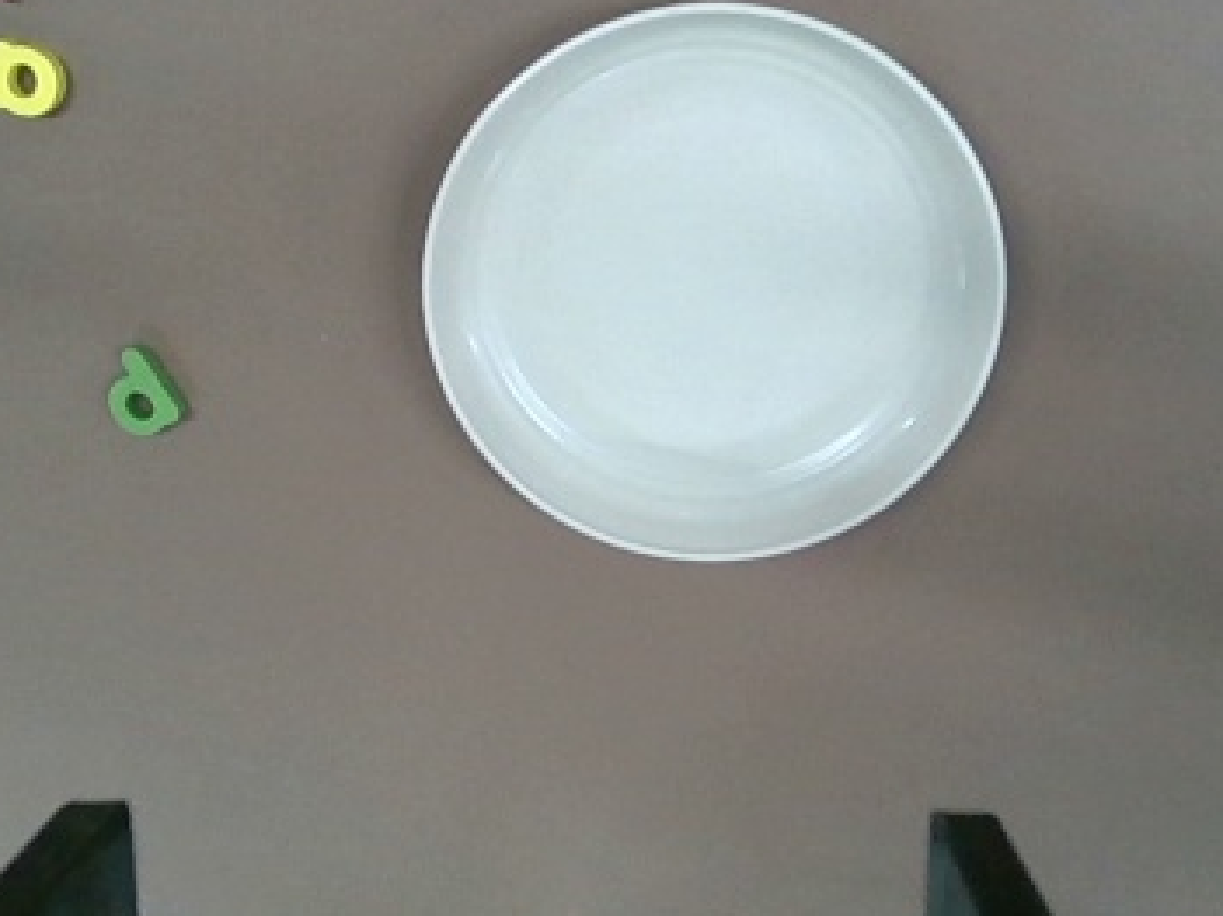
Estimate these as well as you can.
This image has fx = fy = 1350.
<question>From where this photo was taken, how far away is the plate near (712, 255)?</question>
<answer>476 mm.</answer>
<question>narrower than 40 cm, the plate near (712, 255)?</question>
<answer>Yes.</answer>
